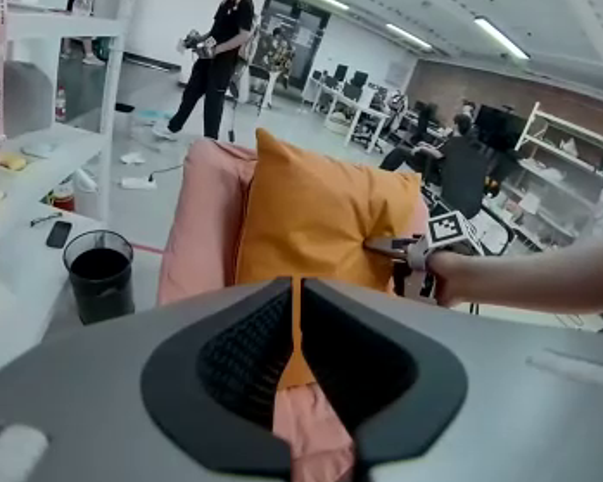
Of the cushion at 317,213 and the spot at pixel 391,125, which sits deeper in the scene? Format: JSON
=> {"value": "spot at pixel 391,125"}
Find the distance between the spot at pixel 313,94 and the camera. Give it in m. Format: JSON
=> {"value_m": 4.47}
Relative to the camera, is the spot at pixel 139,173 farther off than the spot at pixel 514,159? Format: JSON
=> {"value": false}
